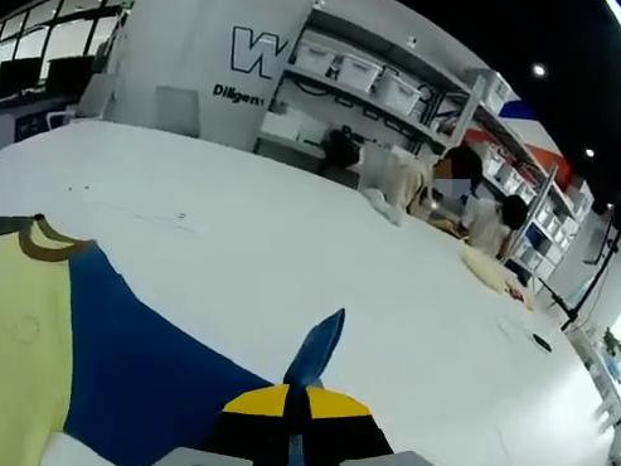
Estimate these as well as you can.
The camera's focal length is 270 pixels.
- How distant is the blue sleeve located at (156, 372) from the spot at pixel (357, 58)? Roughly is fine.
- Around 81 in.
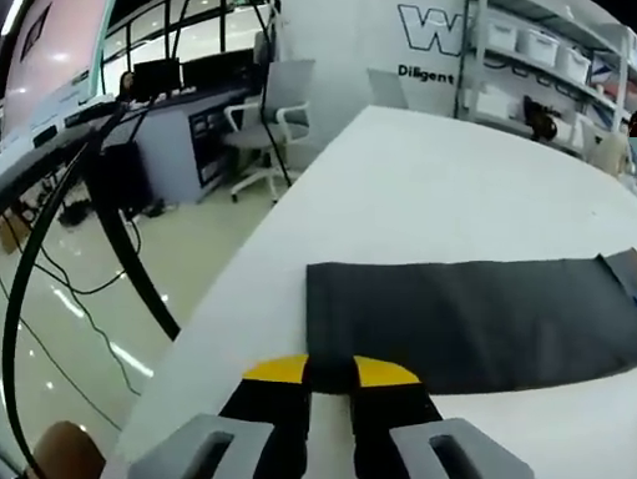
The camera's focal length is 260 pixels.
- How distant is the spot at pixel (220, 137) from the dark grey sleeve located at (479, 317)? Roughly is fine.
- Around 79 in.
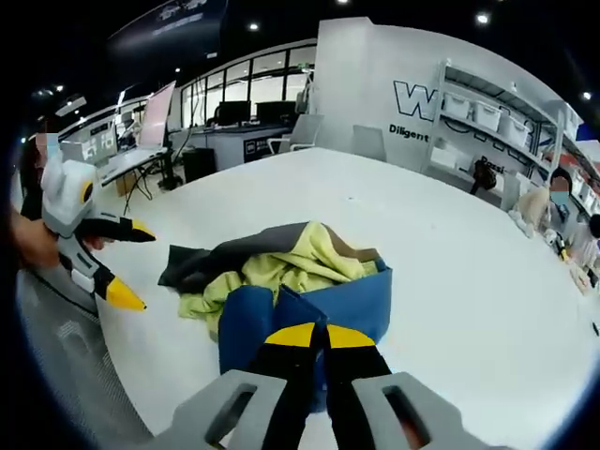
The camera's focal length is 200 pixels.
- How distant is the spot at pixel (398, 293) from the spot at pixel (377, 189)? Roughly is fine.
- Around 16 in.
